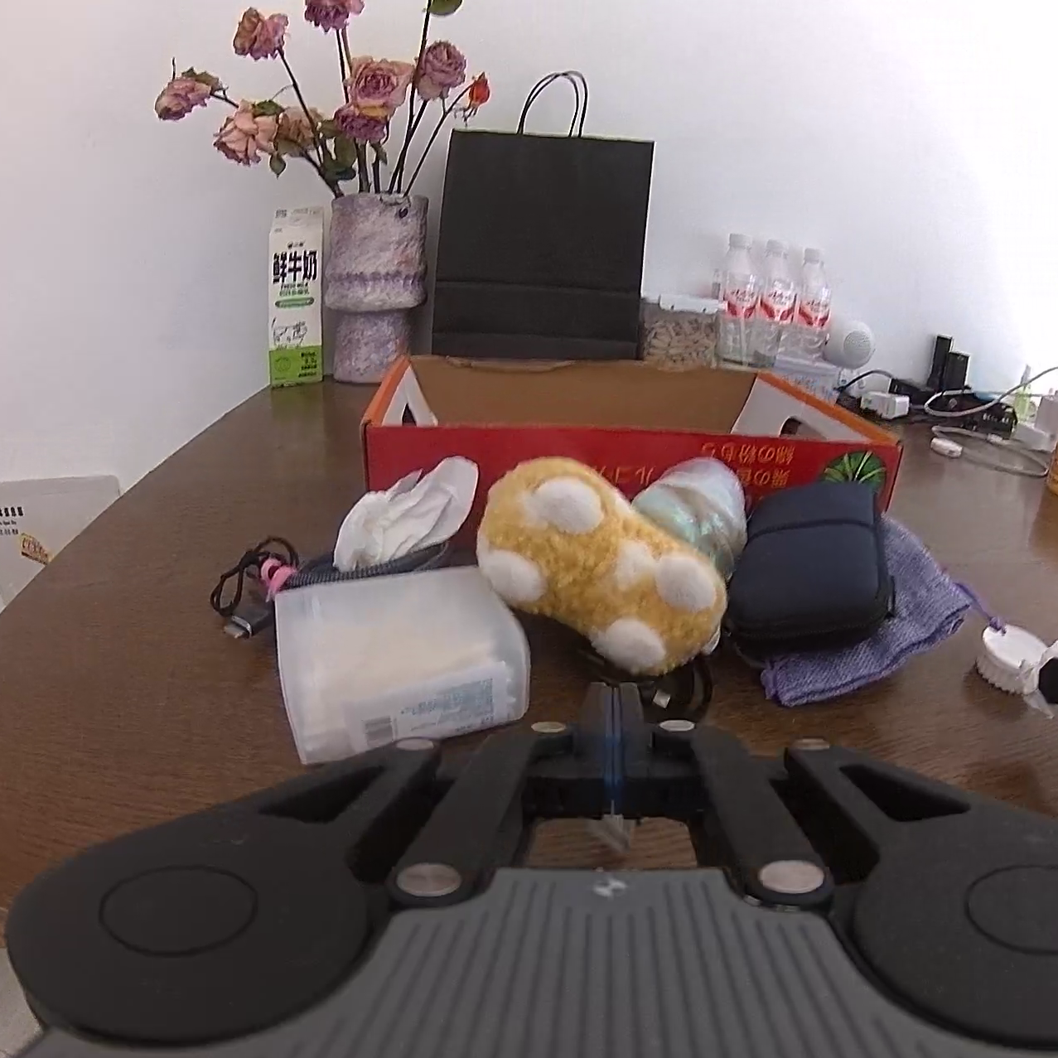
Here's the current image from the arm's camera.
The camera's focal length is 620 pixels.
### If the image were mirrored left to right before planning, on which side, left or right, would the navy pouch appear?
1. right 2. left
2

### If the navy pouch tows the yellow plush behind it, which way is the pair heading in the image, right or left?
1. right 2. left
1

